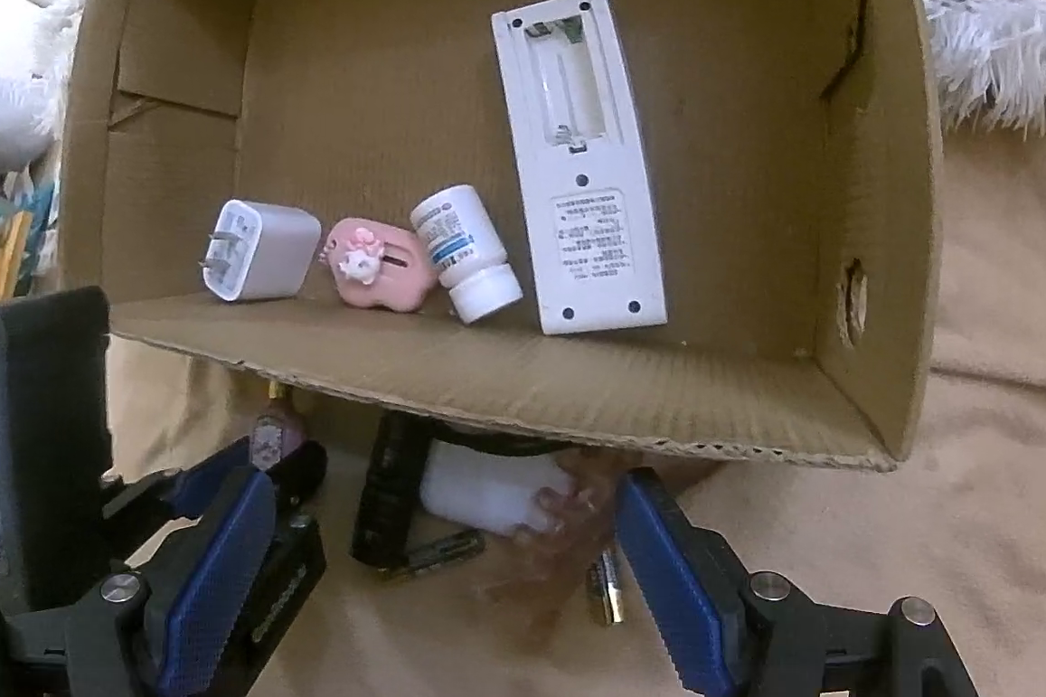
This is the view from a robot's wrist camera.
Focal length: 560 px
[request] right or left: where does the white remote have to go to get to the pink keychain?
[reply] Left.
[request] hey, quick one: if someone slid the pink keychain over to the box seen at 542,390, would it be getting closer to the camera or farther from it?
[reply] Closer.
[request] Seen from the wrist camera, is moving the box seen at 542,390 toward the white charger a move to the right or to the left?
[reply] Left.
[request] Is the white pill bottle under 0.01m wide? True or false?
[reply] False.
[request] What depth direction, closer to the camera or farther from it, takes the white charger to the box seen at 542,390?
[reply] Closer.
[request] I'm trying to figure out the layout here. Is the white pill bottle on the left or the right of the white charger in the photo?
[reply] Right.
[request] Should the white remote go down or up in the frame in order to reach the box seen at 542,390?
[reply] Down.
